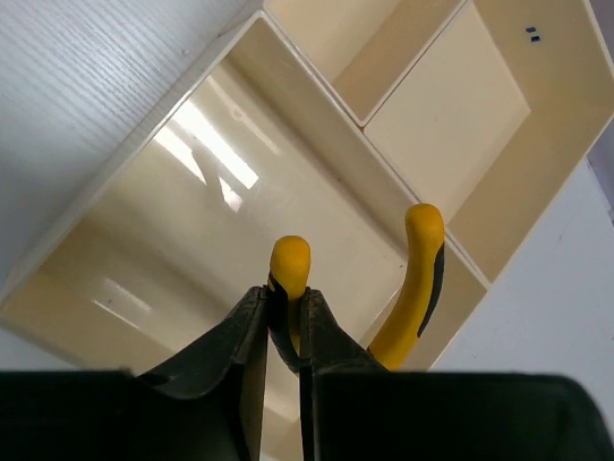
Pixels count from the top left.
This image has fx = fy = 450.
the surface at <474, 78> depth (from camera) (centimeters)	34
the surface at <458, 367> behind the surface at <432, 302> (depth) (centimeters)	25
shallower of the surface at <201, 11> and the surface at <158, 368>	surface at <158, 368>
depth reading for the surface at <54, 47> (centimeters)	22
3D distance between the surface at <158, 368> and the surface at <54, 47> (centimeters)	21
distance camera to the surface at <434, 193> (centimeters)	35
